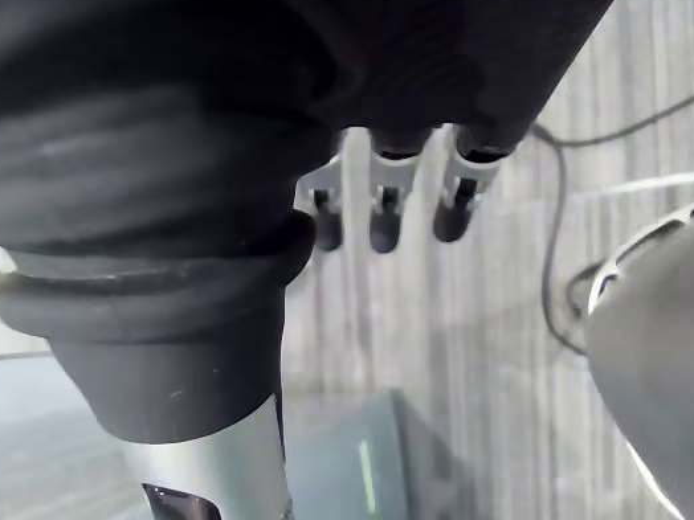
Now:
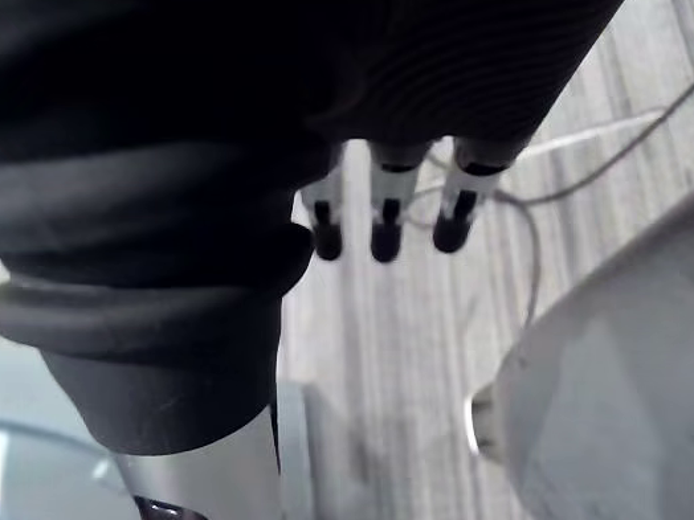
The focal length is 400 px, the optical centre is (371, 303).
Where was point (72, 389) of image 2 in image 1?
on the gripper
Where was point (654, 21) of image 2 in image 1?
out of view
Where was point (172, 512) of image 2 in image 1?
on the gripper
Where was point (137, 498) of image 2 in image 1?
on the gripper
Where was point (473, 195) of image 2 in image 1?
on the gripper
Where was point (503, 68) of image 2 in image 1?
on the gripper
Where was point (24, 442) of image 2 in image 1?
hidden
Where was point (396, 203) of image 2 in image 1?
on the gripper
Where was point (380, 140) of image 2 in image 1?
on the gripper
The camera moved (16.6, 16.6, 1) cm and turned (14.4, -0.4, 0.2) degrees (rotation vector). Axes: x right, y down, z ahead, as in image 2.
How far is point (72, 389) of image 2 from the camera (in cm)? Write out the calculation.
Match in image 1: it moves with the camera, so can't triangulate
Depth by eye: about 5.7 cm
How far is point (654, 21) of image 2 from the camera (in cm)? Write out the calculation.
Match in image 1: out of view, so can't triangulate
Depth by eye: about 47.8 cm
